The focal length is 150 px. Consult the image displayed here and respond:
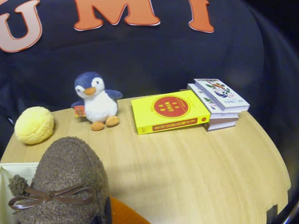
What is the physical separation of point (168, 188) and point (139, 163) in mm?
122

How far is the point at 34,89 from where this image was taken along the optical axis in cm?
67.6

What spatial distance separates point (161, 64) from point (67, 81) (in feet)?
1.592

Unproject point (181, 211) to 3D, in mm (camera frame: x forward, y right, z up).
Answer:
(295, 101, -267)

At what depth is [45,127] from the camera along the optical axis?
1.448 ft

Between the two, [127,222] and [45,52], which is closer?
[127,222]

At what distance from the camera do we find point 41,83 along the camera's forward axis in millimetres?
661

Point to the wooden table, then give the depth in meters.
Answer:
(195, 186), 0.355 meters

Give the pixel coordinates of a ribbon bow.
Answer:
[51,196]

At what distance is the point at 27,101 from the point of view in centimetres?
71.2

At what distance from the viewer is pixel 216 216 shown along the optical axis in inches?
10.80

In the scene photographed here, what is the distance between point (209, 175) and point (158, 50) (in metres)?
0.625

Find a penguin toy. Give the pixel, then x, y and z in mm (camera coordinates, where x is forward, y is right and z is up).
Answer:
(96,100), at (503, -180, 50)

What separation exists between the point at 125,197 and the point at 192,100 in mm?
462

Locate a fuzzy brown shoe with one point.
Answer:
(65, 182)

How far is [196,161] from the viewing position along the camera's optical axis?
0.429 meters

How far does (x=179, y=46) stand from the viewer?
69.0cm

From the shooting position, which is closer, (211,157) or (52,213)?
(52,213)

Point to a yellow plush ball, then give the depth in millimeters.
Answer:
(34,124), 411 millimeters

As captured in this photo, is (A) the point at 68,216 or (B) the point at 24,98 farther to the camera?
(B) the point at 24,98

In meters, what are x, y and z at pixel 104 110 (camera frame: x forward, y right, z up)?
(0.519, -0.157, 0.007)

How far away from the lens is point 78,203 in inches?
3.47
